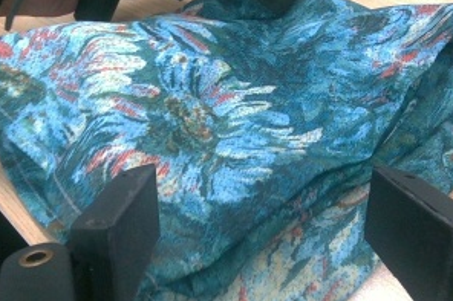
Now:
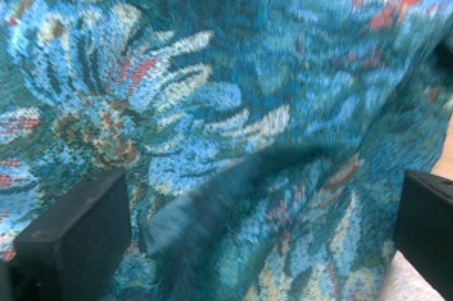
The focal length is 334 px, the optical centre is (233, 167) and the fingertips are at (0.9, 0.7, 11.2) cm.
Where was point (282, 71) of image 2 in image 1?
[319, 105]
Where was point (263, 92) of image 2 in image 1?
[306, 120]
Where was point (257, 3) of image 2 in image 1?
[308, 68]
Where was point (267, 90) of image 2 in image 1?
[308, 119]
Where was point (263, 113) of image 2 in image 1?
[304, 131]
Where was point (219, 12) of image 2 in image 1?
[283, 76]
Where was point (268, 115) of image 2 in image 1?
[307, 133]
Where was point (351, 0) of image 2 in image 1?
[371, 65]
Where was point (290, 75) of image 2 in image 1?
[323, 107]
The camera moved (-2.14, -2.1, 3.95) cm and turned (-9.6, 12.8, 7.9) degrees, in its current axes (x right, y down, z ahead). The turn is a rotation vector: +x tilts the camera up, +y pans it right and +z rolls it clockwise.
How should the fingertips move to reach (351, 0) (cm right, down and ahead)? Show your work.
Match in image 1: (371, 65)
Lens distortion: small
Without the rotation = (371, 65) rotated by (9.6, -12.8, -7.9) degrees = (277, -5)
Shift in x = 277 - 351 = -74 px
Pixels from centre = 277 - 233 = 44 px
Depth = (focal length · move right - pixels from centre · move ahead) / shift = (334 · (-2.14) - 44 · 3.95) / (-74) = (-714.76 - 173.8) / (-74) = -888.56 / (-74) = 12.0 cm
Right of the camera = (x - centre x) · depth / focal length = (351 - 233) · 12.0 / 334 = 4.2 cm
Down from the camera = (y - centre y) · depth / focal length = (0 - 167) · 12.0 / 334 = -6.0 cm
From the fingertips = (right, down, depth) - fingertips = (4.2, -6.0, 12.0) - (0.9, 0.7, 11.2) = (3.3, -6.7, 0.8) cm
Between the fingers? no
